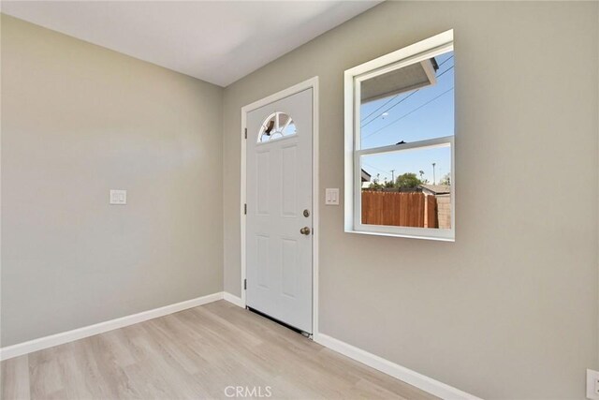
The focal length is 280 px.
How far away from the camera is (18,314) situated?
204 centimetres

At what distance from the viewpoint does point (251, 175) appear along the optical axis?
290cm

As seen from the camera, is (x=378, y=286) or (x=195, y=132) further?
(x=195, y=132)

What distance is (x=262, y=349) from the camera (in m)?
2.12

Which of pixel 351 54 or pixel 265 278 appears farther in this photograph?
pixel 265 278

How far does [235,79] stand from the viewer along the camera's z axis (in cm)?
306

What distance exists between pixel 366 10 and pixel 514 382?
2399 millimetres

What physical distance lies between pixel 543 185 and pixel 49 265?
3269 mm

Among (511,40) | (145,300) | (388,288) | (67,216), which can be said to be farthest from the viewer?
(145,300)

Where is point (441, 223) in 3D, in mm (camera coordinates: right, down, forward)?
(885, 146, 1739)

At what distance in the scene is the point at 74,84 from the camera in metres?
2.28

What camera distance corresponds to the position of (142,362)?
76.3 inches

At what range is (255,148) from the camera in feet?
9.37

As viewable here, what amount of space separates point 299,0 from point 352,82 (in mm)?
657

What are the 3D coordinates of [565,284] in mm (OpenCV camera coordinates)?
(1212, 383, 1269)

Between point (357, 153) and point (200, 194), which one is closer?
point (357, 153)

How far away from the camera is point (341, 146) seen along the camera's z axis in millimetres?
2115

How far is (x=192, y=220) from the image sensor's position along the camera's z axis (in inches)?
119

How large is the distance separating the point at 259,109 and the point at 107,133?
1.38m

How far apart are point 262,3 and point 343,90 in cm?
81

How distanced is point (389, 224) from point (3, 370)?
2757 millimetres

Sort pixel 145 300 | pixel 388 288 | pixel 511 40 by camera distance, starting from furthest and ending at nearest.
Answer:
1. pixel 145 300
2. pixel 388 288
3. pixel 511 40

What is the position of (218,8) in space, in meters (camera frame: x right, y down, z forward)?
(-0.56, -1.33, 1.94)
